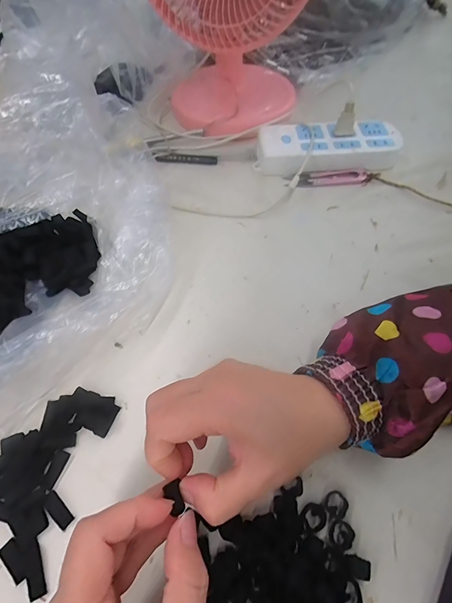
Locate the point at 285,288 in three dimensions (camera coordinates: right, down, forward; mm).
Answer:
(59, -13, 327)

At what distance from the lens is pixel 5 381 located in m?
0.231

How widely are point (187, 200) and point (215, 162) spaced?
0.303 feet

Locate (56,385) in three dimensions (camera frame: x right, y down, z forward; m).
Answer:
(-0.144, 0.071, 0.277)

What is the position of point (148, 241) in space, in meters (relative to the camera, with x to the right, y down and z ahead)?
(-0.076, -0.059, 0.321)

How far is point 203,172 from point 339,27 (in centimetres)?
43.2

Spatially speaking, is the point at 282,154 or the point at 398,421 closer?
the point at 398,421

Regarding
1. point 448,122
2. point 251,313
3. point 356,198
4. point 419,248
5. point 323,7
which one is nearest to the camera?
point 251,313

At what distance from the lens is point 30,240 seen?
332 mm

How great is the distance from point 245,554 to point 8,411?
8.18 inches

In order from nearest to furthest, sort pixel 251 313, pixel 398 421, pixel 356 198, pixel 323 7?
pixel 398 421
pixel 251 313
pixel 356 198
pixel 323 7

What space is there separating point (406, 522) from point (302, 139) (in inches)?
16.40

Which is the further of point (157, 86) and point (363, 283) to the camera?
point (157, 86)

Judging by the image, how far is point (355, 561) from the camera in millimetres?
208

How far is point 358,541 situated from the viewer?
0.219 m

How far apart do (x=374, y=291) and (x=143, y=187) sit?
274mm

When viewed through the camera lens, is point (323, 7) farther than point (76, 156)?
Yes

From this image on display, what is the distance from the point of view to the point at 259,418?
16.7 cm

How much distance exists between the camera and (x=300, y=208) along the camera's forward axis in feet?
1.277

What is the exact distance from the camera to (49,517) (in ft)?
0.745

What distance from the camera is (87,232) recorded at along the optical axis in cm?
34.4

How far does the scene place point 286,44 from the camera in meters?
0.582
